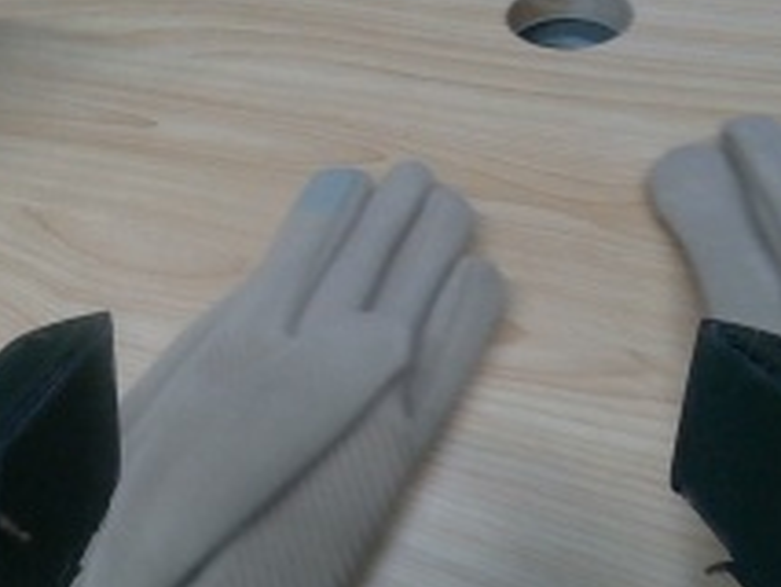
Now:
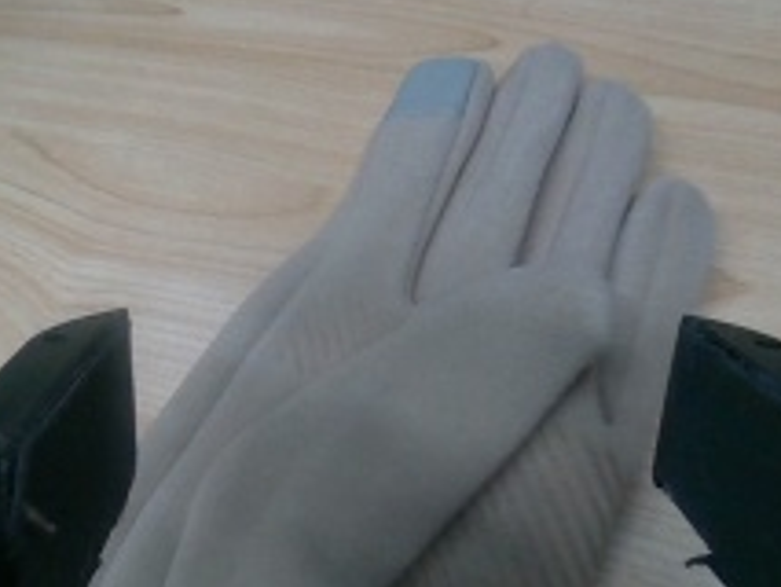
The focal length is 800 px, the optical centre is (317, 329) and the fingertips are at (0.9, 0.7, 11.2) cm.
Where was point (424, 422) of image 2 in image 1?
[284, 410]
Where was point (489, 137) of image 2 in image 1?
[361, 226]
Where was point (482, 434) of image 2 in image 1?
[320, 420]
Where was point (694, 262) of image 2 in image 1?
[484, 315]
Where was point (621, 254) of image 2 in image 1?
[435, 308]
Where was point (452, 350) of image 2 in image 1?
[307, 365]
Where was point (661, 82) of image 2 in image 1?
[494, 190]
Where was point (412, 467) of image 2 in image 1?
[273, 439]
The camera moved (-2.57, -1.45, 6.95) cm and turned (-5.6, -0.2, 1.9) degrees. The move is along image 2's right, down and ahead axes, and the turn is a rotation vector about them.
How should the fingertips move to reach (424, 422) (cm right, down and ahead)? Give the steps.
Same point in image 1: (284, 410)
Lens distortion: small
Corrected for the turn = (284, 410) rotated by (5.6, 0.2, -1.9) degrees = (288, 333)
Disparity in x = 288 - 424 = -136 px
Pixels from centre = 288 - 317 = -29 px
Depth = (focal length × move right - pixels from centre × move ahead) / disparity = (800 × (-2.57) - (-29) × 6.95) / (-136) = (-2056 - (-201.55)) / (-136) = -1854.45 / (-136) = 13.6 cm
Right of the camera = (x - centre x) × depth / focal length = (424 - 317) × 13.6 / 800 = 1.8 cm
Down from the camera = (y - centre y) × depth / focal length = (422 - 329) × 13.6 / 800 = 1.6 cm
From the fingertips = (right, down, depth) - fingertips = (1.8, 1.6, 13.6) - (0.9, 0.7, 11.2) = (0.9, 0.9, 2.4) cm
Would the fingertips close on that exact spot? no
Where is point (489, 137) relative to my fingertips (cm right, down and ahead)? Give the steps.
Same point in image 1: (361, 226)
Lens distortion: small
Corrected for the turn = (361, 226) rotated by (5.6, 0.2, -1.9) degrees = (360, 144)
Disparity in x = 360 - 489 = -129 px
Pixels from centre = 360 - 317 = 43 px
Depth = (focal length × move right - pixels from centre × move ahead) / disparity = (800 × (-2.57) - 43 × 6.95) / (-129) = (-2056 - 298.85) / (-129) = -2354.85 / (-129) = 18.3 cm
Right of the camera = (x - centre x) × depth / focal length = (489 - 317) × 18.3 / 800 = 3.9 cm
Down from the camera = (y - centre y) × depth / focal length = (137 - 329) × 18.3 / 800 = -4.4 cm
From the fingertips = (right, down, depth) - fingertips = (3.9, -4.4, 18.3) - (0.9, 0.7, 11.2) = (3.0, -5.1, 7.1) cm
Would the fingertips close on that exact spot? no
